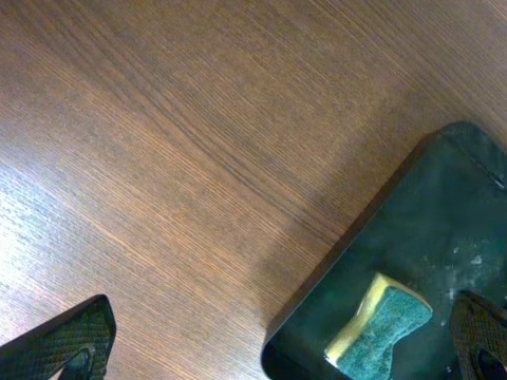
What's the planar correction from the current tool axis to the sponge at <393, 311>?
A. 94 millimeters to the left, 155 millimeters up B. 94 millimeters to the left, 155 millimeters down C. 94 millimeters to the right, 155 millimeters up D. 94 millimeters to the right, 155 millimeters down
D.
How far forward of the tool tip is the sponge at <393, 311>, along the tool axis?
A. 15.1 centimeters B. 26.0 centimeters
A.
